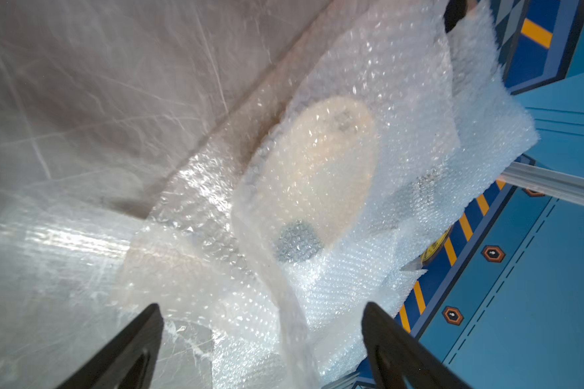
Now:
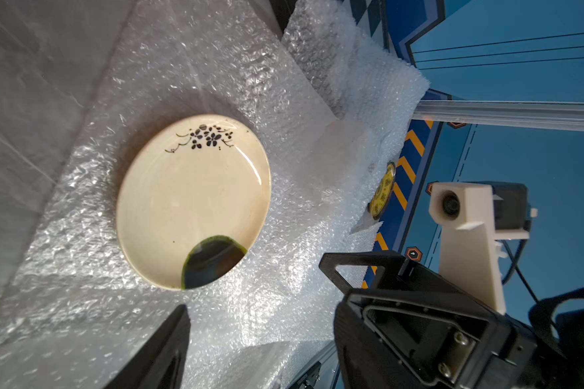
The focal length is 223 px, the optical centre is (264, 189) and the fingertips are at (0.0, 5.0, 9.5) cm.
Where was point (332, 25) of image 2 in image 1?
[478, 51]
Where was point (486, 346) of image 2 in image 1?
out of view
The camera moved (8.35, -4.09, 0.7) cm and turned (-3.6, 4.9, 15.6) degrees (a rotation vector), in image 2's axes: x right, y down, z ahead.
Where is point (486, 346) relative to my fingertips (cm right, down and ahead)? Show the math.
Same point in image 1: out of view, so can't triangulate
Depth ~ 12.8 cm
Right of the camera ~ 12.8 cm
Down from the camera ~ 8.5 cm
Offset = (right, down, depth) - fingertips = (12.8, 8.5, 12.8) - (0.0, 5.0, 9.5) = (12.8, 3.5, 3.3) cm
Between the fingers? no
